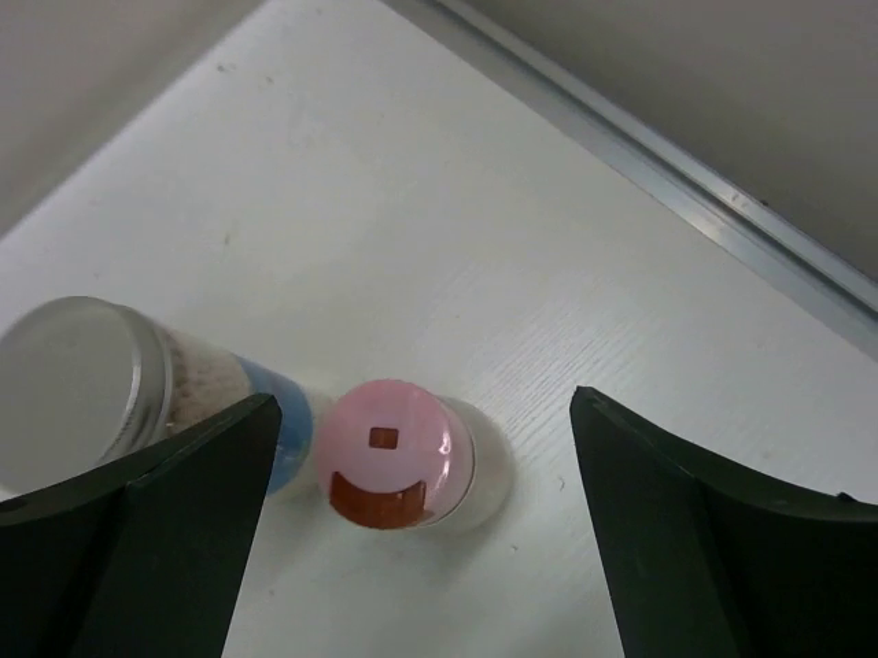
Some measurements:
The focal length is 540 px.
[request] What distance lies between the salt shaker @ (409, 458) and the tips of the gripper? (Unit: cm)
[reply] 2.2 centimeters, roughly.
